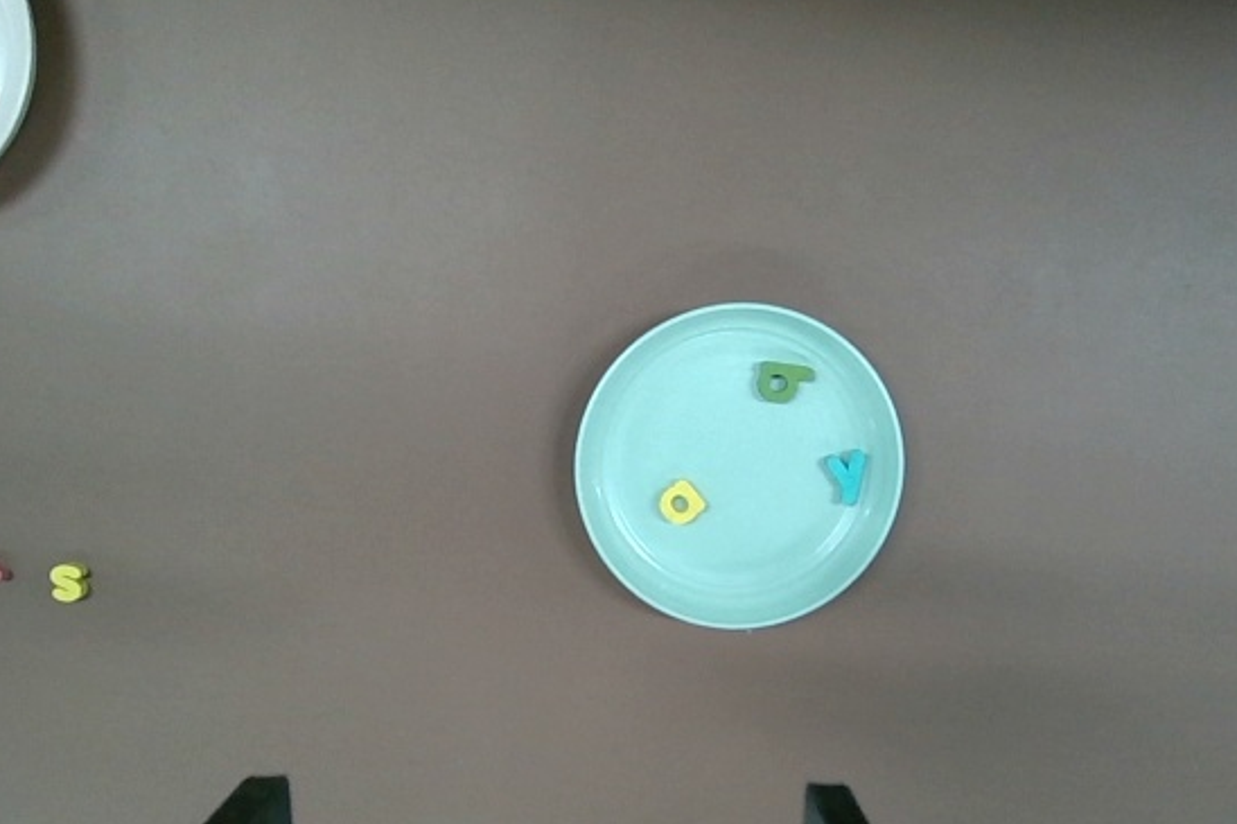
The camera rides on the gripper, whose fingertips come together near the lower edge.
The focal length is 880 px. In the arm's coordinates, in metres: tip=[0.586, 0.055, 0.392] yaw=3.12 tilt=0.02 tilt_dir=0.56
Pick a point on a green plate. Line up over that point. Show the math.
Green plate: pixel (633, 484)
Going straight down, the gripper lands at: (601, 501)
Gap right in the picture: about 0.020 m
Gap up in the picture: about 0.009 m
Picture right, in the arm's axes = (cos(yaw), sin(yaw)) = (cos(3.12), sin(3.12)) = (-1.000, 0.022)
Picture up, in the arm's axes = (-sin(yaw), cos(yaw)) = (-0.022, -1.000)
Move = gap right * picture right + gap up * picture up = 0.020 * (-1.000, 0.022) + 0.009 * (-0.022, -1.000) = (-0.020, -0.009) m
Goal = tip + move = (0.586, 0.055) + (-0.020, -0.009) = (0.566, 0.046) m
Distance to move = sqrt((-0.020)^2 + (-0.009)^2) = 0.022 m
Lined up before the move (within 0.02 m)? 0.022 >= 0.02, so no
